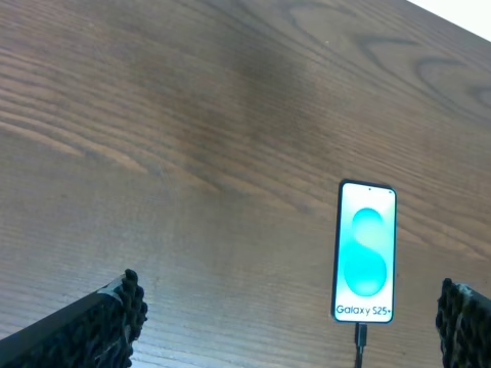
Estimate the distance from the camera to the phone. Answer in a sentence. In camera coordinates, the phone has a depth of 38.4 cm.
what's the side-to-side gap from the fingers to the phone
Answer in a sentence. The side offset from the fingertips to the phone works out to 8.2 cm to the right.
